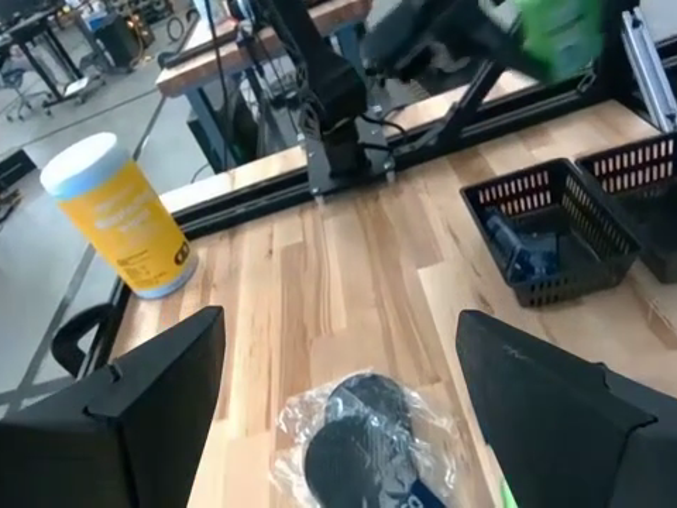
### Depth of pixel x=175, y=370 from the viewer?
Roughly 0.073 m

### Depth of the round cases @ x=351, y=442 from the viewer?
Roughly 0.376 m

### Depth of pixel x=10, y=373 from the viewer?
Roughly 2.088 m

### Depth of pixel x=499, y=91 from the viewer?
Roughly 0.728 m

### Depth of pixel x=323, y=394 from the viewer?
Roughly 0.440 m

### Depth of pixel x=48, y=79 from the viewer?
Roughly 4.952 m

